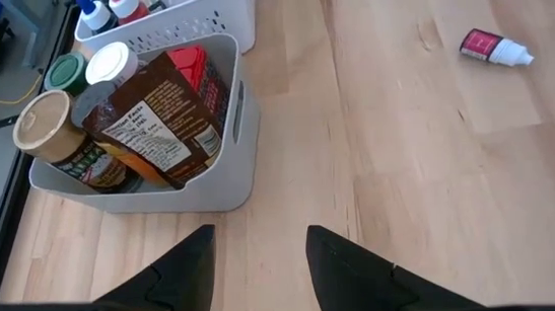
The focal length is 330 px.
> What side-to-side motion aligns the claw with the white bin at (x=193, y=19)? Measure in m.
0.050 m left
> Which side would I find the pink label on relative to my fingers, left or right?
right
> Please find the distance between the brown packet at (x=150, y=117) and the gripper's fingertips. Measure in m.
0.168 m
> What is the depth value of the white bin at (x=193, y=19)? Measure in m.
0.323 m
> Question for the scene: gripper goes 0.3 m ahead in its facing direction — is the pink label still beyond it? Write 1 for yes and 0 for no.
0
